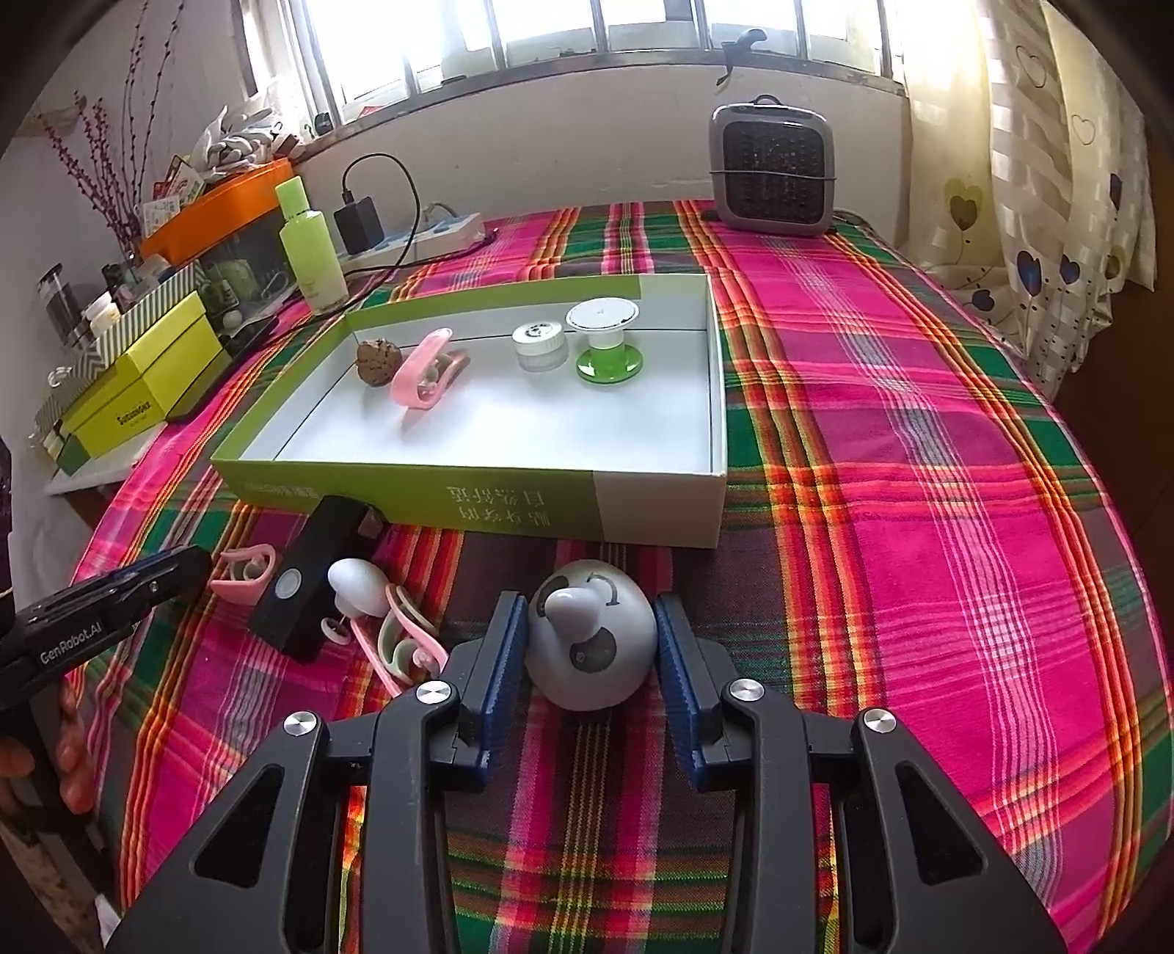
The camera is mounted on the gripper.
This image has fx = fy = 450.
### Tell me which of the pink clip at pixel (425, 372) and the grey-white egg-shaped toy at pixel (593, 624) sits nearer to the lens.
The grey-white egg-shaped toy.

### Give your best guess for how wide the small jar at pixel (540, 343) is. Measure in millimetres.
26 mm.

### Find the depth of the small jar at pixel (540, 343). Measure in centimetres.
21.6 cm.

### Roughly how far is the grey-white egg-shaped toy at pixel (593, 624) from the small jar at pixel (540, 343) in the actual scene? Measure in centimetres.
15.3 cm.

